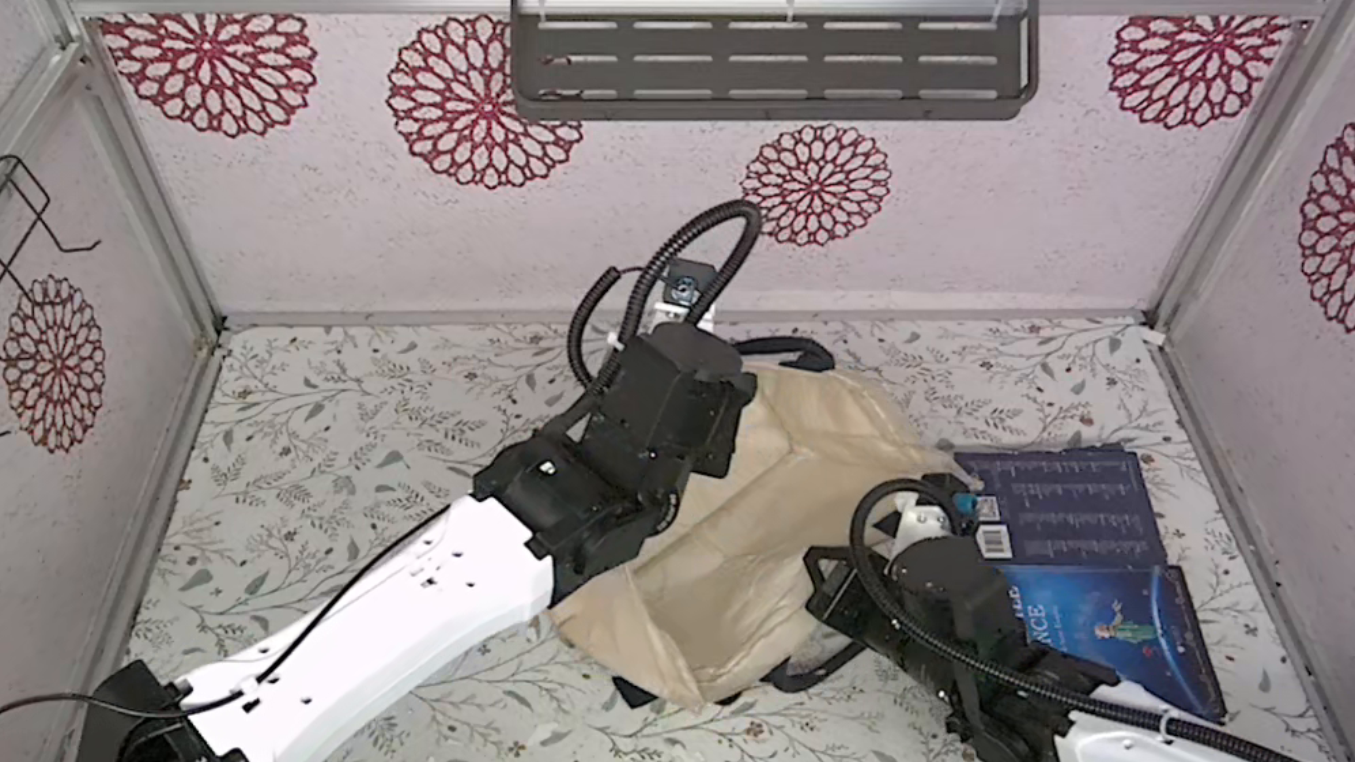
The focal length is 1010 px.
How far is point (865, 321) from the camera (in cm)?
124.5
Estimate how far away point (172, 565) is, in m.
1.018
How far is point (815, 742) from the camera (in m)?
0.903
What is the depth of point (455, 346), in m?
1.216
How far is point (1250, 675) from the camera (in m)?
0.940
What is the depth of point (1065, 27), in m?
0.995
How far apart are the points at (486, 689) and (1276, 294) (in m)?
0.916
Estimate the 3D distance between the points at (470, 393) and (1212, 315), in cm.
89.2
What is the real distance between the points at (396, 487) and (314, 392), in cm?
17.9
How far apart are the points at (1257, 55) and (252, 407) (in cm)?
113.1
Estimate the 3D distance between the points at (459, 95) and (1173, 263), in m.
0.858
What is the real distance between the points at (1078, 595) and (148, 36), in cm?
103.1
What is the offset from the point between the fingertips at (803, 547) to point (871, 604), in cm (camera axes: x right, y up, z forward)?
1.4, -1.2, -19.4
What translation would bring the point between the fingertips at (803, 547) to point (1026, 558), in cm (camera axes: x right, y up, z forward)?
22.5, -2.3, 9.7
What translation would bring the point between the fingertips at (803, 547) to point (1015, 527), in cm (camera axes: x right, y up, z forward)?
22.1, 0.5, 11.2
